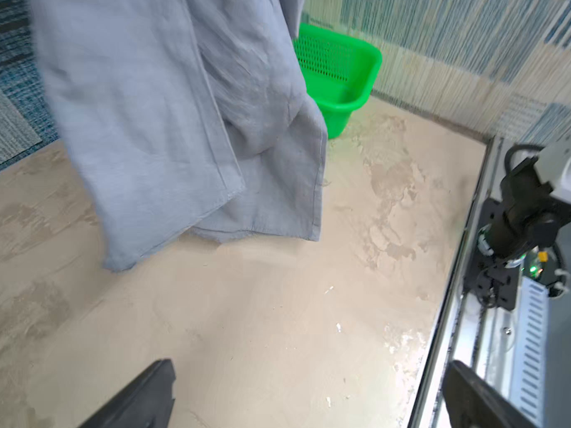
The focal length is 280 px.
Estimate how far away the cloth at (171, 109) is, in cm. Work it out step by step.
Physical size ≈ 18.7 cm
Opposite edges: (57, 125), (305, 91)
Apparent size = sqrt((305 - 57)^2 + (125 - 91)^2) = 250 px
Distance from the camera = focal length * physical size / apparent size = 280 * 18.7 / 250 = 20.9 cm
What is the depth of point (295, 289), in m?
0.40
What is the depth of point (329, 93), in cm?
67.3
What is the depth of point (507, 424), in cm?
6.5
